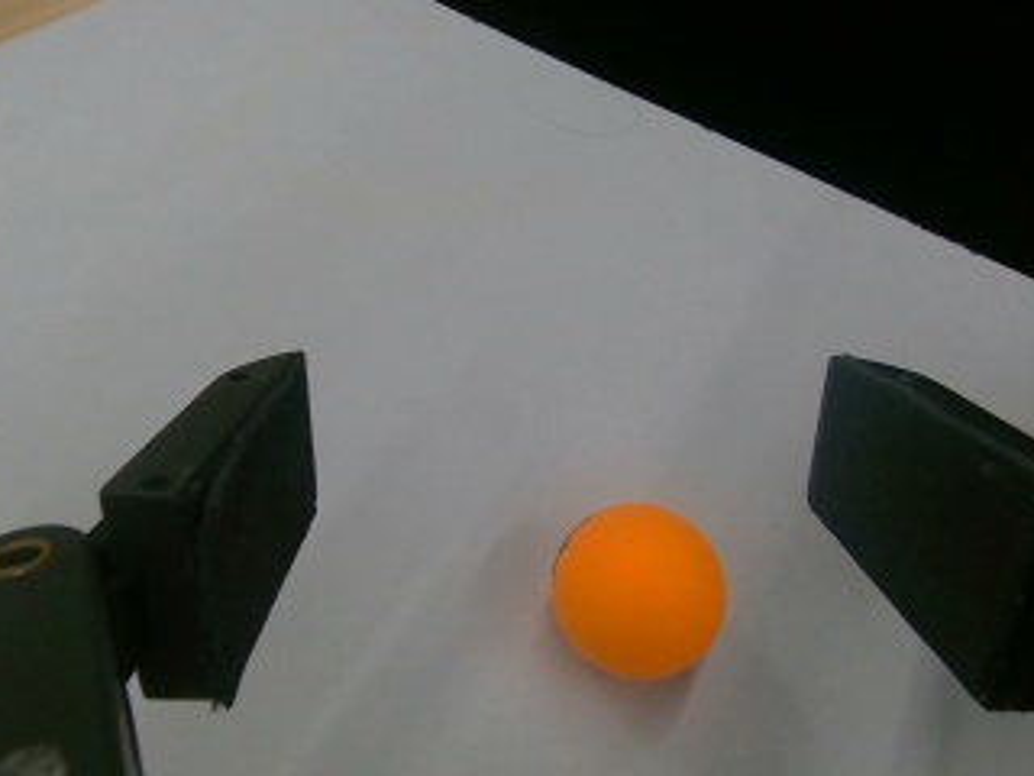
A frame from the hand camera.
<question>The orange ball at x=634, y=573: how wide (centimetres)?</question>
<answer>3.8 cm</answer>
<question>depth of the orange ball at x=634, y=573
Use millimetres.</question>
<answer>151 mm</answer>
